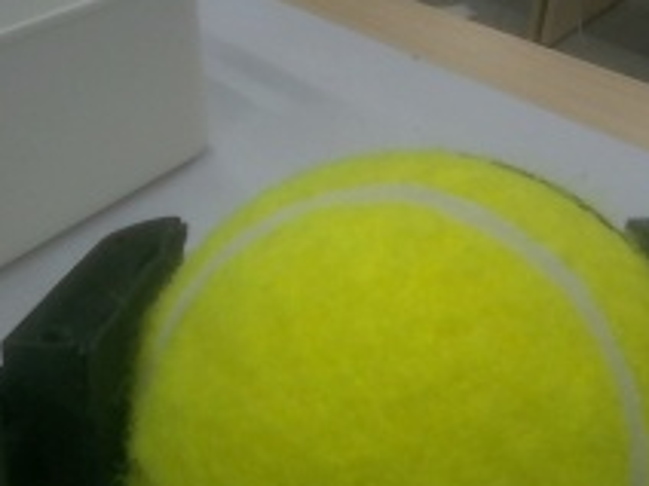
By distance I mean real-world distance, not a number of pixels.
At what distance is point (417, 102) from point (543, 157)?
75 millimetres

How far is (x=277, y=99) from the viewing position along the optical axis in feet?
1.181

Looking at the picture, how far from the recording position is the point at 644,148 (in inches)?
13.97

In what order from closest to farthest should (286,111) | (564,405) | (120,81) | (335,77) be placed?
1. (564,405)
2. (120,81)
3. (286,111)
4. (335,77)

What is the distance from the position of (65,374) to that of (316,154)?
10.74 inches

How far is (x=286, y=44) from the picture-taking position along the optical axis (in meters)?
0.405

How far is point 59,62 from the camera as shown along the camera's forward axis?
23.9cm

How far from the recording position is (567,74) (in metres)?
0.413

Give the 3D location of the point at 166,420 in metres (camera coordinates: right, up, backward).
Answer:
(-0.014, -0.015, -0.059)

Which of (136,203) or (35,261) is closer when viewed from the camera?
(35,261)

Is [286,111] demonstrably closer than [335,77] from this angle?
Yes

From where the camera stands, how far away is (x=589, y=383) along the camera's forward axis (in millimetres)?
53

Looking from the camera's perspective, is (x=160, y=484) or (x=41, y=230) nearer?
(x=160, y=484)

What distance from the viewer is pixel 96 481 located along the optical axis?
0.059 metres

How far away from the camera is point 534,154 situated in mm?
321

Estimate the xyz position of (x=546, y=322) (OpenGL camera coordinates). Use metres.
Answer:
(0.018, -0.006, -0.054)

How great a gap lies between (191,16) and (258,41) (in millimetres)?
140

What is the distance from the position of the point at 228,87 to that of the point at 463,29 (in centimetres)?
18.9

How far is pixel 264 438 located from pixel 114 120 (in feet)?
0.789

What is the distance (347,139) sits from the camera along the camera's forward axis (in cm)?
33.3

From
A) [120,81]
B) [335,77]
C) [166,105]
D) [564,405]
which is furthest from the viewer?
[335,77]

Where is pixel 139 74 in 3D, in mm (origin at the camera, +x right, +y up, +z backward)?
(-75, 68, -267)
